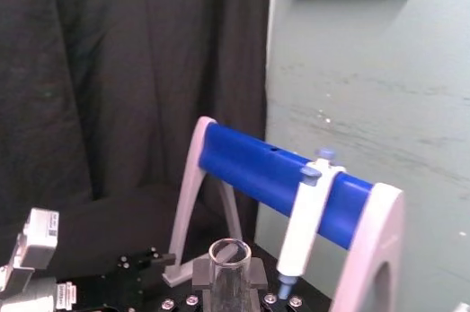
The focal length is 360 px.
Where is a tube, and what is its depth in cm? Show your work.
Pixel: (230, 254)
Opposite edges: (211, 290), (249, 289)
Size in pixels = √((249 − 211)² + (290 − 289)²) = 38 px
Physical size ≈ 1.5 cm
Distance = focal length × physical size / size in pixels = 360 × 1.5 / 38 = 14.2 cm
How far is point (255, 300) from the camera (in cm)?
13.7
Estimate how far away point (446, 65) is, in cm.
60.7
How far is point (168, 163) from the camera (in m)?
0.954
